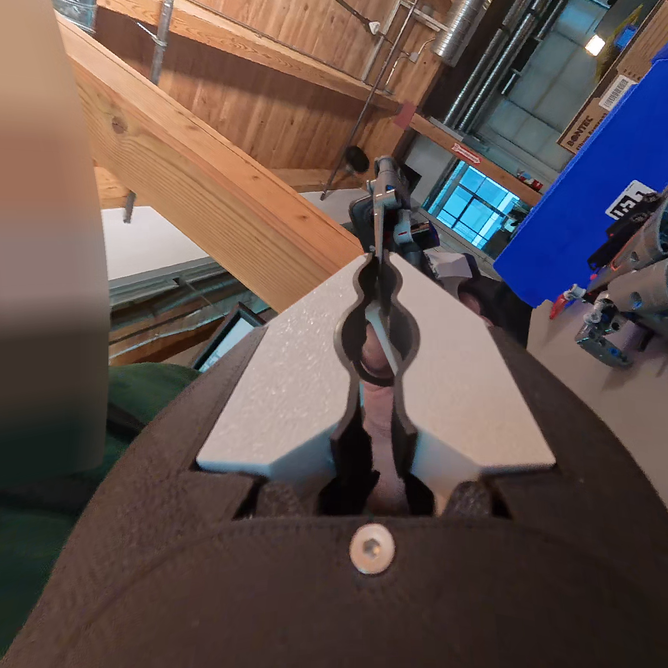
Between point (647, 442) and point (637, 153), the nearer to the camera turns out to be point (647, 442).
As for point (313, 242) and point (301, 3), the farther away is point (301, 3).
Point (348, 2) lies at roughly 11 feet from the camera.
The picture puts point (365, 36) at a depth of 13 feet.
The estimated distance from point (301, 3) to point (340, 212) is 7 feet.
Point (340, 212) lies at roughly 15 feet from the camera.
